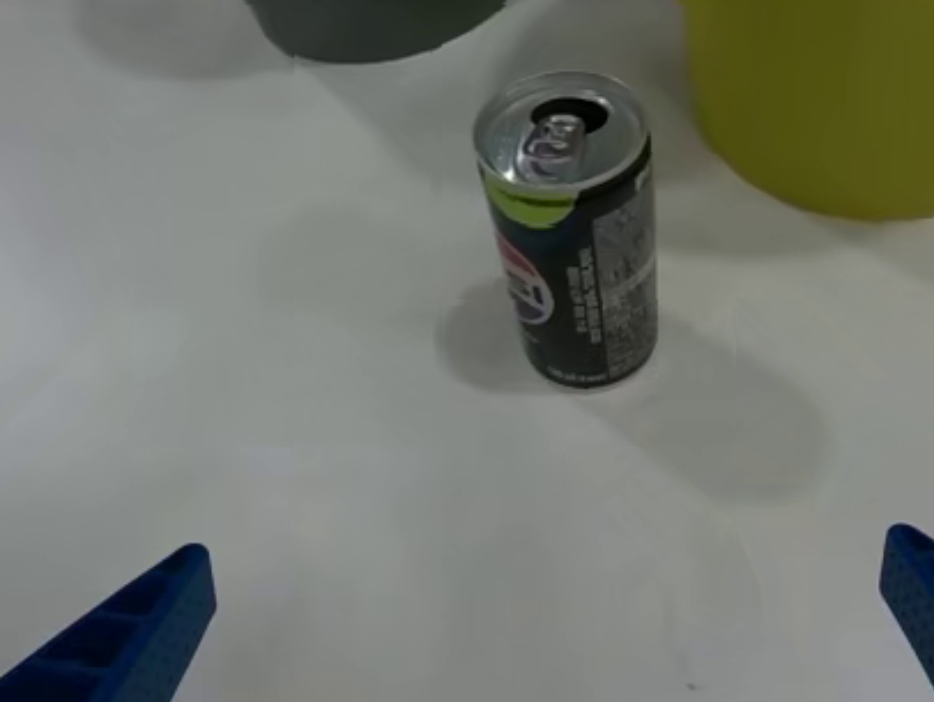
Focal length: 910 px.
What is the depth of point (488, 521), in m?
0.30
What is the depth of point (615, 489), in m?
0.30
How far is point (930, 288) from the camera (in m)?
0.34
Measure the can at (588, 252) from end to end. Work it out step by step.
True size ≈ 11.0 cm
Edge pixels: (545, 74), (620, 380)
Apparent size = √((620 − 545)² + (380 − 74)²) = 315 px
